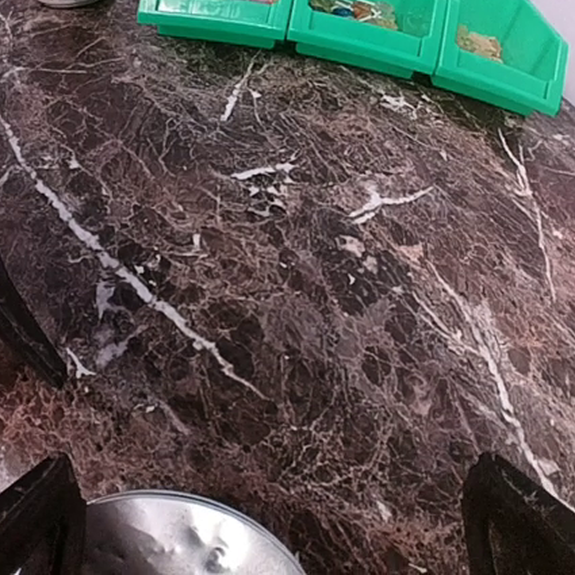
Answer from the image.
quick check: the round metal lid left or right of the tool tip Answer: Left
